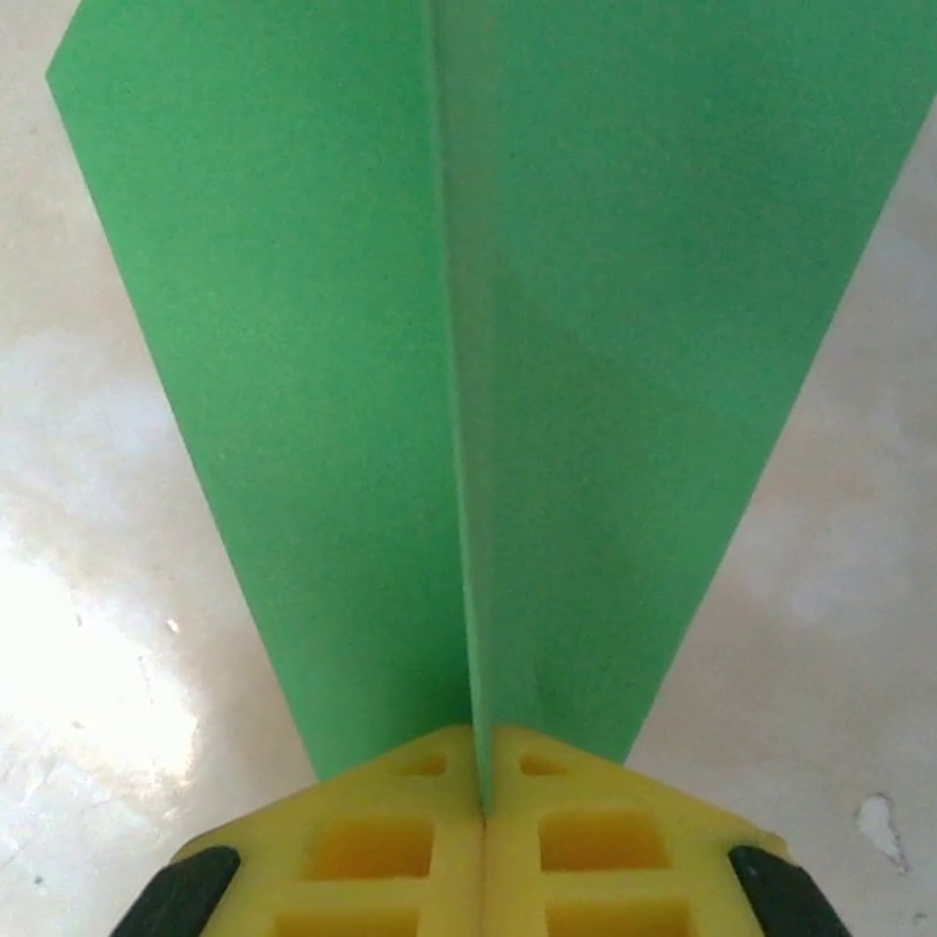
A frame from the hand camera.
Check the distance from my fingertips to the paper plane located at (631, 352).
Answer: ~5.4cm
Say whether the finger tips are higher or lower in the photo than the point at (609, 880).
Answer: higher
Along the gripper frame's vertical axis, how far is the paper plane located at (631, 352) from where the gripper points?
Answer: up by 4.5cm
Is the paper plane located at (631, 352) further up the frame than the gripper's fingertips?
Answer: yes
